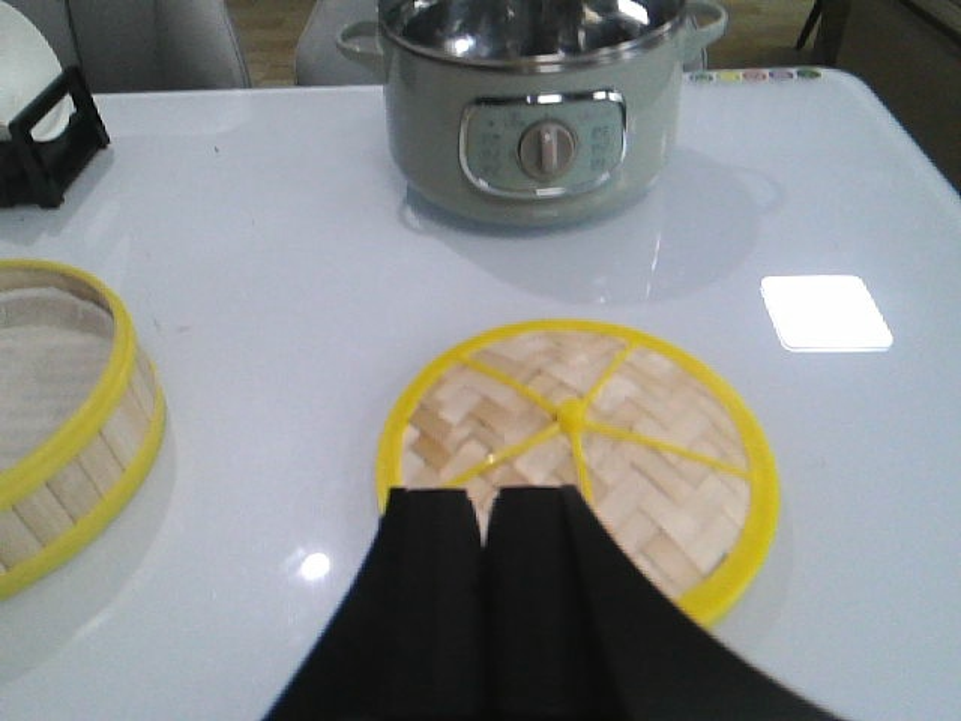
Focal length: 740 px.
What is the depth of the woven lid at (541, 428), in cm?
41.4
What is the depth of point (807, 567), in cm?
37.9
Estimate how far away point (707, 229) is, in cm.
60.0
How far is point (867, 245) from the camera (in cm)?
57.6
